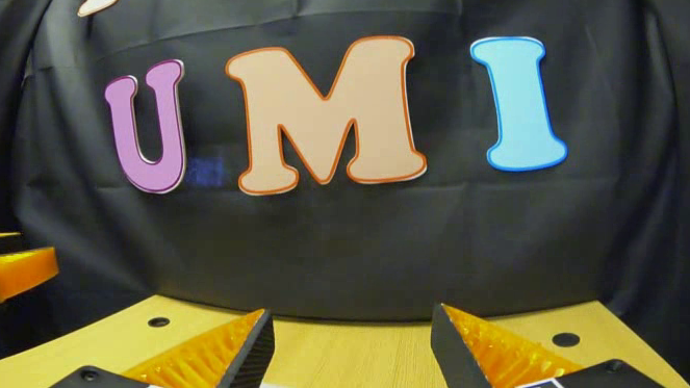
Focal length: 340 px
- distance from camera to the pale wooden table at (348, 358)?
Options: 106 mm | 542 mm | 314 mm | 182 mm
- 542 mm
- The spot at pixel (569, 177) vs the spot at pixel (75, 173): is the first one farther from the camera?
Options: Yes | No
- No
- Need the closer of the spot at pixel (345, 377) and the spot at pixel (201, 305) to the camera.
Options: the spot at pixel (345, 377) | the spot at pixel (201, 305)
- the spot at pixel (345, 377)
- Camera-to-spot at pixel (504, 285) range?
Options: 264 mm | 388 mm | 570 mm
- 570 mm
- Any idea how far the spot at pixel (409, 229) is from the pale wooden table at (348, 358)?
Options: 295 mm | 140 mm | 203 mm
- 295 mm
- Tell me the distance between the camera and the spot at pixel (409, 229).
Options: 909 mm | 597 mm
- 597 mm
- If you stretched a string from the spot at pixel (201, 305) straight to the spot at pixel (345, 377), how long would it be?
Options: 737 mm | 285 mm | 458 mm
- 458 mm
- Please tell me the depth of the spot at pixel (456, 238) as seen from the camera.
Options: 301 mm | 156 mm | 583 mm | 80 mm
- 583 mm
